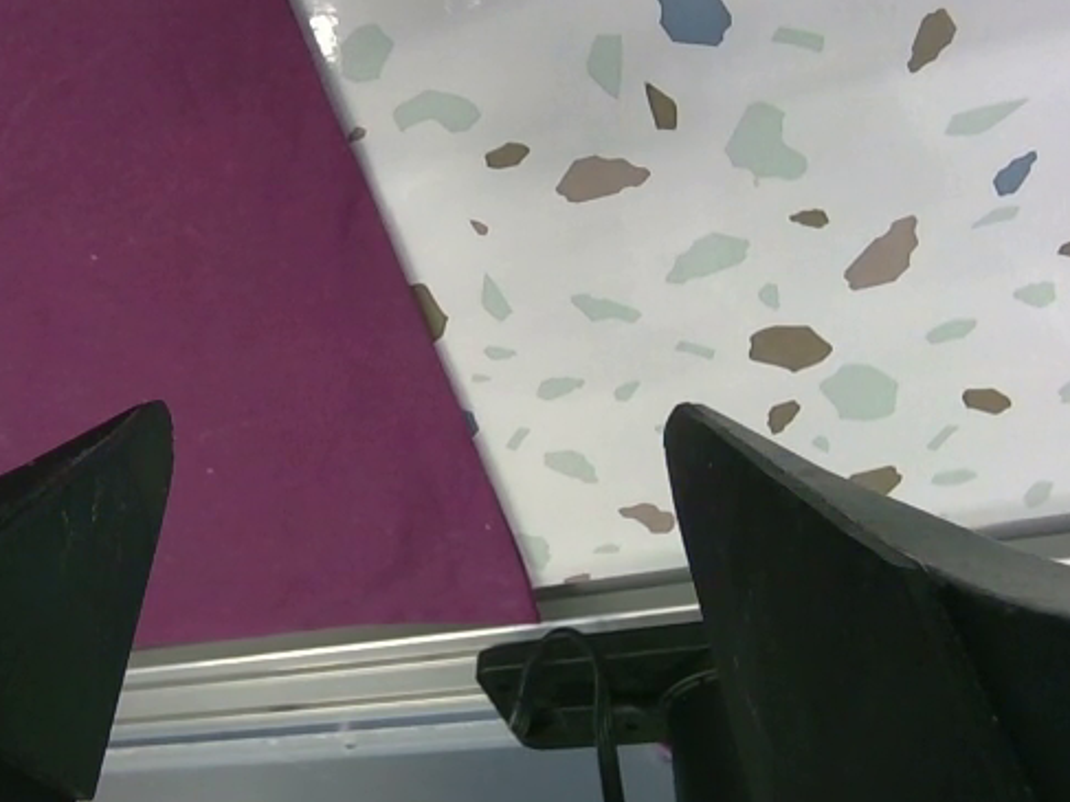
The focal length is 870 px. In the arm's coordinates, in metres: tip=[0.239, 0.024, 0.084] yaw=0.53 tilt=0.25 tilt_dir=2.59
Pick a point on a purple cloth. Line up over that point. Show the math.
Purple cloth: pixel (36, 185)
Spot straight below the gripper: (460, 195)
Offset right in the image ≈ -0.109 m
Offset up in the image ≈ -0.002 m
Image right, in the arm's axes = (cos(yaw), sin(yaw)) = (cos(0.53), sin(0.53)) = (0.863, 0.506)
Image up, in the arm's axes = (-sin(yaw), cos(yaw)) = (-0.506, 0.863)
Move = offset right × image right + offset up × image up = -0.109 × (0.863, 0.506) + (-0.002) × (-0.506, 0.863) = (-0.093, -0.057) m
New position = tip + move = (0.239, 0.024) + (-0.093, -0.057) = (0.146, -0.033) m
Distance to move = √((-0.093)² + (-0.057)²) = 0.109 m
Already lined up (within 0.02 m)? 0.109 ≥ 0.02, so no
